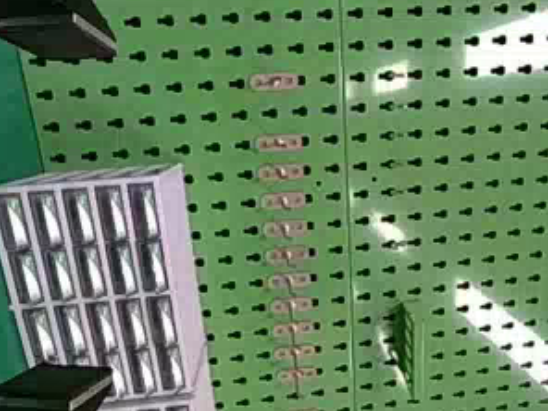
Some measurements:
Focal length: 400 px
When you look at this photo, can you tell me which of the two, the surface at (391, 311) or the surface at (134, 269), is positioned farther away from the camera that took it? Seen from the camera, of the surface at (391, 311) and the surface at (134, 269) the further one is the surface at (391, 311).
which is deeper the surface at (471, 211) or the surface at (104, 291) Of the surface at (471, 211) and the surface at (104, 291), the more distant from the viewpoint is the surface at (471, 211).
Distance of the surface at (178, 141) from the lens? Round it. The camera is separated from the surface at (178, 141) by 67cm.
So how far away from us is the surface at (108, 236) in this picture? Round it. The depth of the surface at (108, 236) is 55cm.
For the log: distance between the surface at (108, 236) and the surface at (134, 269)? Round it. Going straight from the surface at (108, 236) to the surface at (134, 269) covers 6cm.
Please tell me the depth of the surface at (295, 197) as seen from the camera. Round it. The camera is separated from the surface at (295, 197) by 70cm.
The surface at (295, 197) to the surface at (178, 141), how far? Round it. In the real scene, the surface at (295, 197) and the surface at (178, 141) are separated by 21cm, point to point.
